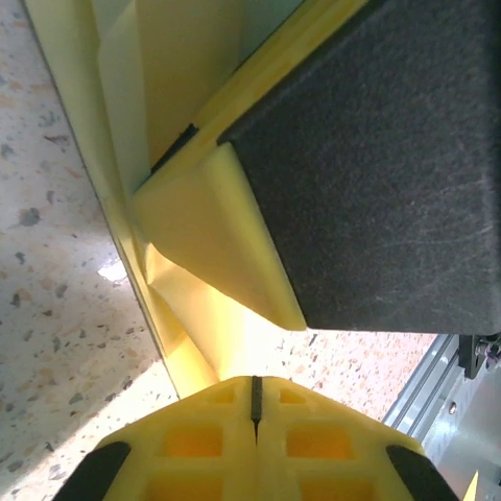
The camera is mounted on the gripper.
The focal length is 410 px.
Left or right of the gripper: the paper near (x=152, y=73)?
left

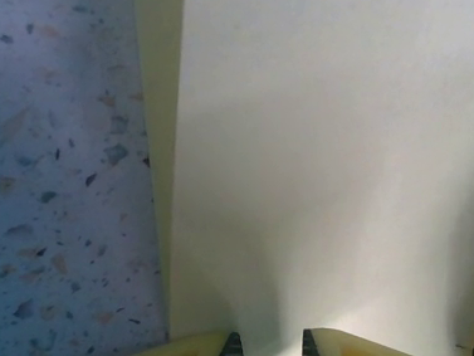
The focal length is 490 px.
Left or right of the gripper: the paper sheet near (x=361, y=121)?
right

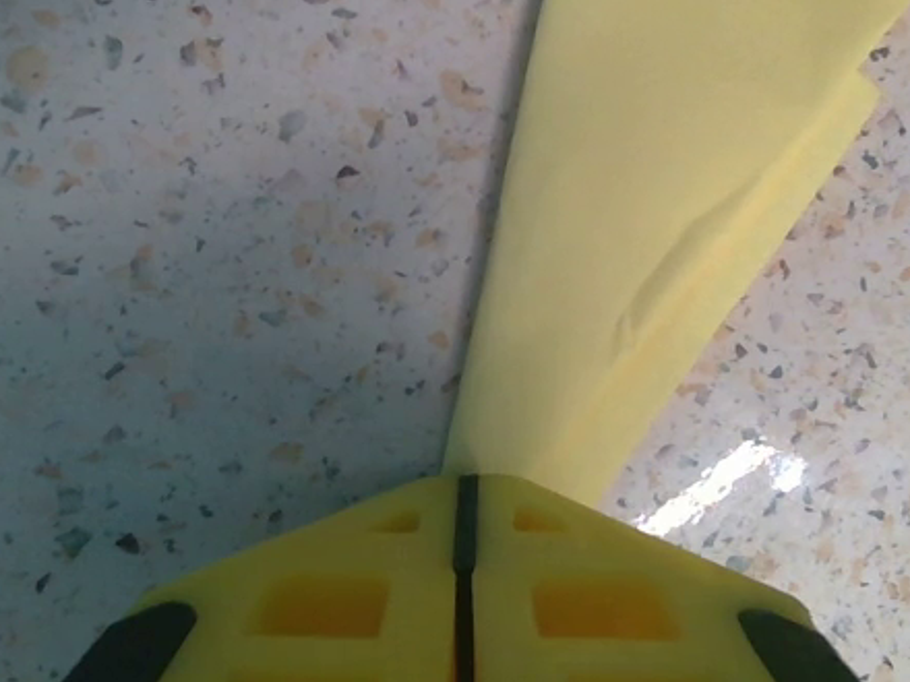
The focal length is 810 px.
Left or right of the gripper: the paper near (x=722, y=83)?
right

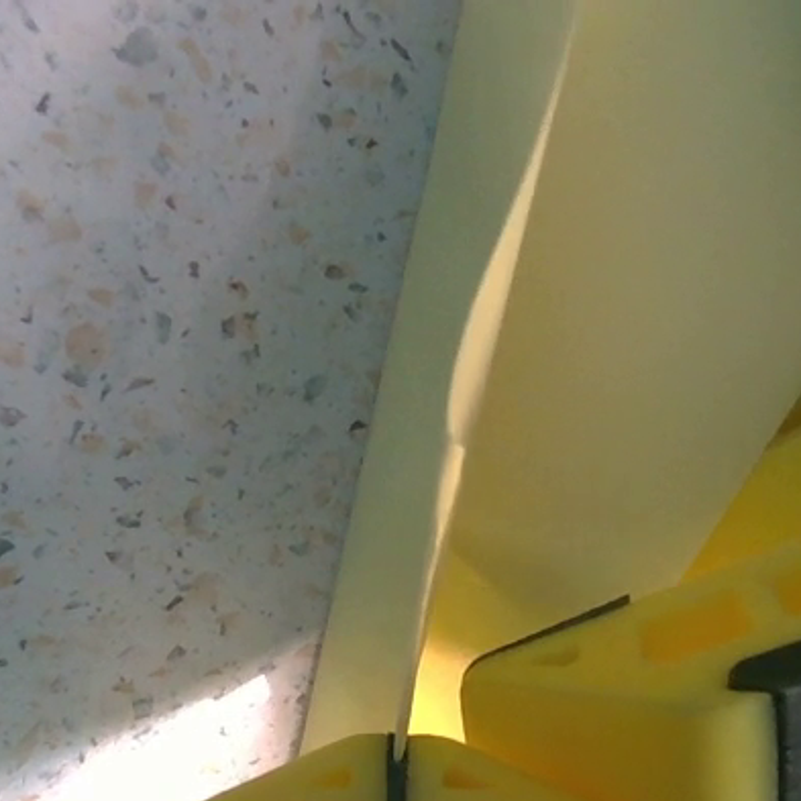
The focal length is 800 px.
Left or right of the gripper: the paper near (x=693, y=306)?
right

